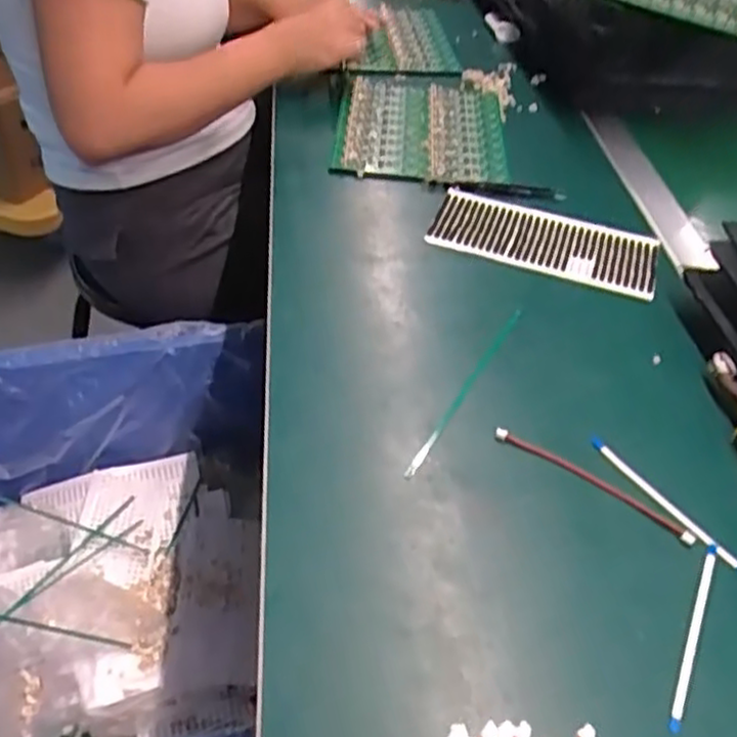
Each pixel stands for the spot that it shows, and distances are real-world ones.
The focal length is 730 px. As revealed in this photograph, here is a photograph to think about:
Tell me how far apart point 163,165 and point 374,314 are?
37.5cm

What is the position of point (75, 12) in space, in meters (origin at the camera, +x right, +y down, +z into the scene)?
(-0.246, -0.298, 0.614)

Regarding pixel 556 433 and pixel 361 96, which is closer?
pixel 556 433

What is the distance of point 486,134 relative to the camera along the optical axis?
29.60 inches

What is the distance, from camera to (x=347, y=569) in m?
0.400

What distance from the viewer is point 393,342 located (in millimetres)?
539

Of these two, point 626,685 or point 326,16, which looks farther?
point 326,16

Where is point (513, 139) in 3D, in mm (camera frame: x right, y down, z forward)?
(149, -235, 752)

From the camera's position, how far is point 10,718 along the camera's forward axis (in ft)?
2.048

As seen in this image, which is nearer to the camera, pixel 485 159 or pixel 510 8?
pixel 485 159

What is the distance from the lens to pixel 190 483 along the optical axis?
799mm

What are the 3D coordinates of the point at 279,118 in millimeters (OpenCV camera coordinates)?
(-93, -262, 766)

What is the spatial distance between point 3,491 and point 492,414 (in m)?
0.507

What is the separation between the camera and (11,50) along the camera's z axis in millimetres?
719

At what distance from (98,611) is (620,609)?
0.453 meters

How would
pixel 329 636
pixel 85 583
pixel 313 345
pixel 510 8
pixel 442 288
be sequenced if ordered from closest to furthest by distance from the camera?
pixel 329 636, pixel 313 345, pixel 442 288, pixel 85 583, pixel 510 8

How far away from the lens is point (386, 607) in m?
0.388

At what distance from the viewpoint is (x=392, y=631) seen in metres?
0.381

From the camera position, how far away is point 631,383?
0.514 m

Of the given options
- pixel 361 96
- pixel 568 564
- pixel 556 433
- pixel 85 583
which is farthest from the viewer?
pixel 361 96

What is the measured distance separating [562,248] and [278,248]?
244 mm

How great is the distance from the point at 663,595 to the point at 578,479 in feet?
0.273

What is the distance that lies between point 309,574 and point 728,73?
0.736 metres
